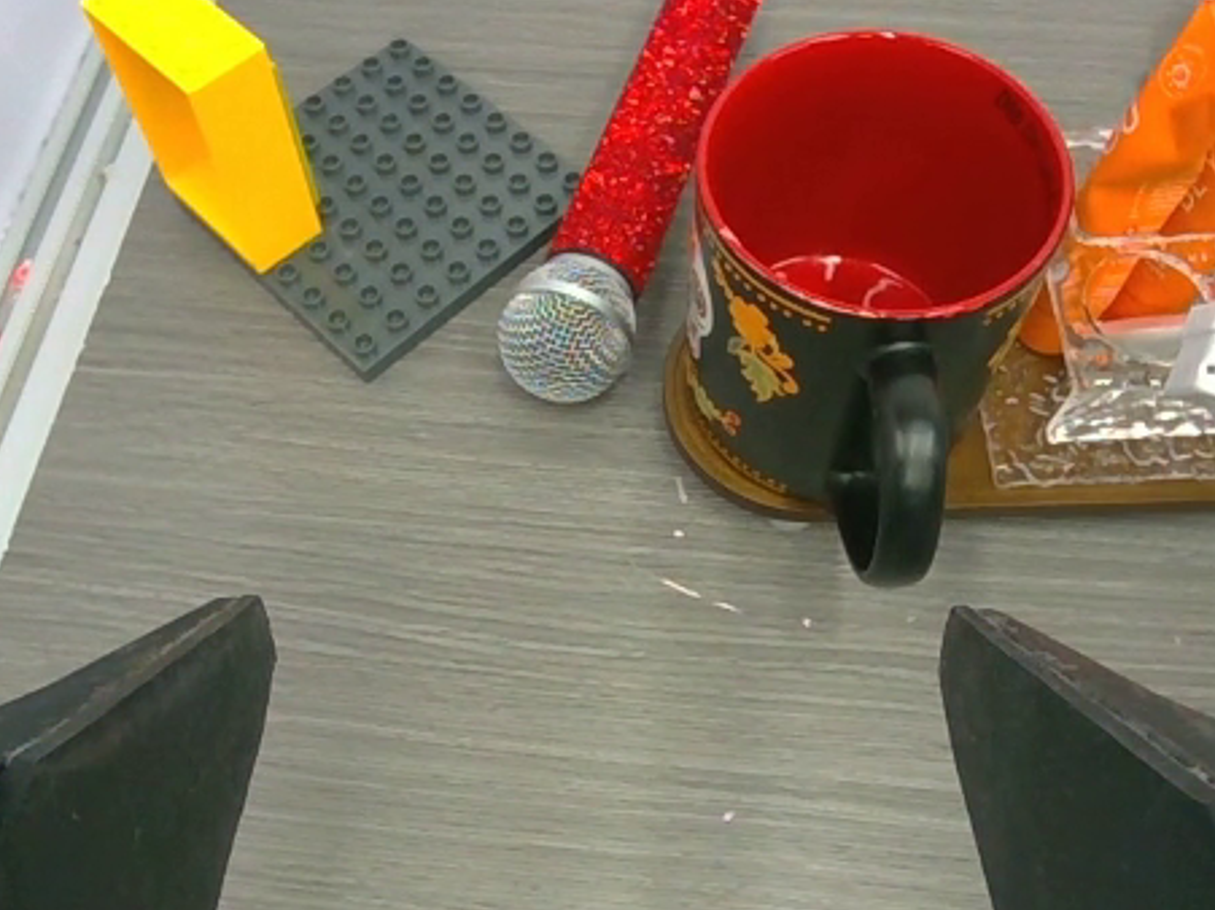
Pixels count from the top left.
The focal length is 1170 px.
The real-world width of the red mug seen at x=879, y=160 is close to 89 mm.
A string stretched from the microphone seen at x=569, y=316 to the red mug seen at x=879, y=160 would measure 116 mm.
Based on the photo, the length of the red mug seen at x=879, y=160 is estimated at 145 mm.
